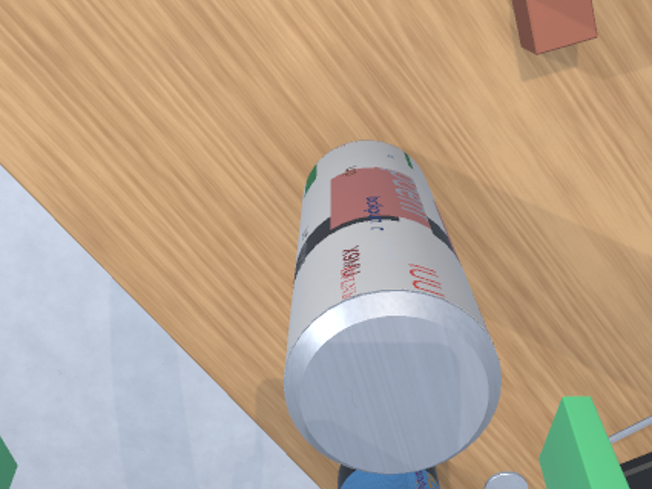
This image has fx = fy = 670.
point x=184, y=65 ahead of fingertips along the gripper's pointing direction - 6.7 in.
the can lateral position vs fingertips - Right: 0.9 in.
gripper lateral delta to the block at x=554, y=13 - Right: 3.6 in.
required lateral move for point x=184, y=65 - Left.
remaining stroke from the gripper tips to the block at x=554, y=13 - 6.1 in.
